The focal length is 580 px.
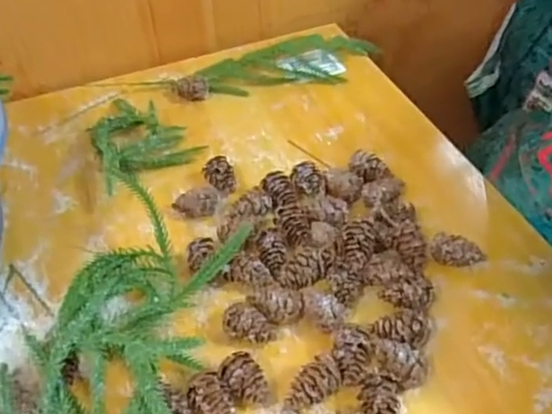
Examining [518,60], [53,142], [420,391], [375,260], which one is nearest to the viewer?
[420,391]

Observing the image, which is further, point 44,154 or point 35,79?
point 35,79

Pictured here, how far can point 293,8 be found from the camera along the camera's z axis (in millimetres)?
655

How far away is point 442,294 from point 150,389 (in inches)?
7.77

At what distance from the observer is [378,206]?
412 millimetres

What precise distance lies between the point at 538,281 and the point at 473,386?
0.096m

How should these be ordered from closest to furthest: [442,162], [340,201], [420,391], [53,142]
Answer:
[420,391] < [340,201] < [442,162] < [53,142]

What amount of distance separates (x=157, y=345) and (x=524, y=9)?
0.643m

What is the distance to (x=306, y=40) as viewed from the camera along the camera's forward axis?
2.029 feet

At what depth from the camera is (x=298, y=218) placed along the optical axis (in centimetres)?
42.7

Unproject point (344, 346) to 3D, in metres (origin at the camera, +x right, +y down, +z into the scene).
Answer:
(0.041, 0.083, 0.348)

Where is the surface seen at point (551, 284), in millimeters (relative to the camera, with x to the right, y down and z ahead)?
(186, 52, 394)

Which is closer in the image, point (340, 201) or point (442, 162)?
point (340, 201)

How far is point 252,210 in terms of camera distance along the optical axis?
0.435m

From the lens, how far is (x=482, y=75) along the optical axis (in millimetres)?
764

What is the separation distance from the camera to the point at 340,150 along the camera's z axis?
0.504 metres

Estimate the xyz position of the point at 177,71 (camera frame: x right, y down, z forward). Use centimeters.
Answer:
(-10.1, -13.9, 59.9)

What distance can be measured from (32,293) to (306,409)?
21.0 centimetres

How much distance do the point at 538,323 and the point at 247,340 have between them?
186mm

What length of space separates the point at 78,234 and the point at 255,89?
0.739ft

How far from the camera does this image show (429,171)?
474mm

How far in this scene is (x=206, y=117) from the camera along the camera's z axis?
21.40 inches

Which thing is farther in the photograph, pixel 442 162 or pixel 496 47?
pixel 496 47
